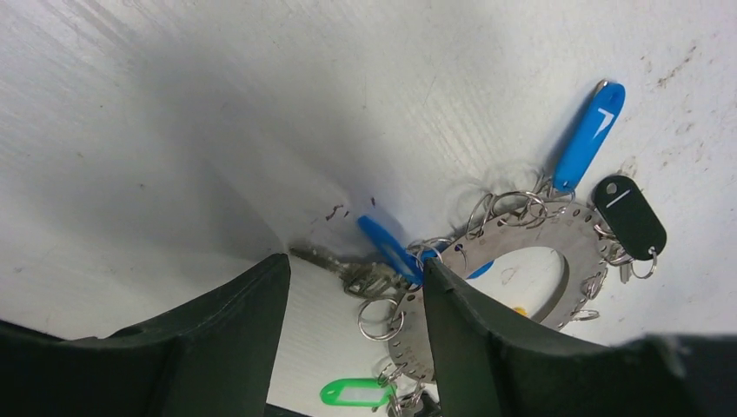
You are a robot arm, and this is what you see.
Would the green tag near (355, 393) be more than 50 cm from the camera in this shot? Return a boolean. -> False
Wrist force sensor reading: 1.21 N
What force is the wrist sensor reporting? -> 1.21 N
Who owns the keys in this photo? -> The photo can't tell us who owns them.
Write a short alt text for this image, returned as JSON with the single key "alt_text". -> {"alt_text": "A dark two-fingered gripper above a metal ring of keys and colourful tags on a pale, scuffed surface."}
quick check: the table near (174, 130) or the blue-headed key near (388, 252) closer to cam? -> The table
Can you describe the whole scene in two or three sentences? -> A flat metal ring holding keys and coloured tags lies on a pale, scuffed surface. Two dark gripper fingers reach in from the bottom edge, close to the keys. Much of the rest of the surface is empty, apart from scratches and small dark marks.
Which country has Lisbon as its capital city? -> Portugal
